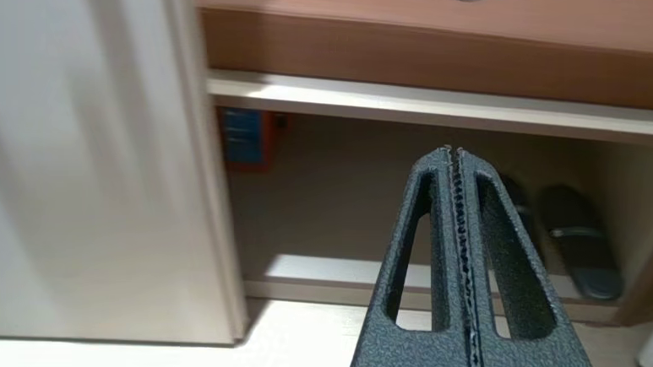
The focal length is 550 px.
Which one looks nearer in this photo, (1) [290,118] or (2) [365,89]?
(2) [365,89]

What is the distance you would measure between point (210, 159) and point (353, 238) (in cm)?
40.4

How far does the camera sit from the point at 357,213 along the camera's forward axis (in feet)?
3.431

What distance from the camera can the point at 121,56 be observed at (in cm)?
57.8

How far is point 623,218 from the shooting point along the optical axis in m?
0.867

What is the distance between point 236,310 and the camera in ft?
2.790

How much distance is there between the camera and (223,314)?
847mm

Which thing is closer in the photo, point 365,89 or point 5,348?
point 365,89

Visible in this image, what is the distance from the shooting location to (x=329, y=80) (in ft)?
2.378

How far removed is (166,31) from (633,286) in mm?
774

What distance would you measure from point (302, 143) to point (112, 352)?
536mm

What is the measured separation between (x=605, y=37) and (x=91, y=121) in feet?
2.014

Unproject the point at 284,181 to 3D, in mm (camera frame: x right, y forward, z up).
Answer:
(-79, 1107, 2)

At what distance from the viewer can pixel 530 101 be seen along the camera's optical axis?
0.692 m

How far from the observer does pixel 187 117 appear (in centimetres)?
62.1

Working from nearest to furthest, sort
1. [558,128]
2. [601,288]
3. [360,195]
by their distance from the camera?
[558,128]
[601,288]
[360,195]

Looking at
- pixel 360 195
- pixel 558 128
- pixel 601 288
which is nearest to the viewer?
pixel 558 128

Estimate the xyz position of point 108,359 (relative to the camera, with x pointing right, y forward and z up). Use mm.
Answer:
(-333, 883, -274)

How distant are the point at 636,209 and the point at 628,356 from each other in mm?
255

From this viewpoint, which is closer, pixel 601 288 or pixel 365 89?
pixel 365 89

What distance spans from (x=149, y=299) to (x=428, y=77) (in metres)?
0.513

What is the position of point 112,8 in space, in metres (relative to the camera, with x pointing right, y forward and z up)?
(-0.199, 0.547, 0.165)

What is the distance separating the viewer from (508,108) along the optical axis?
0.684m
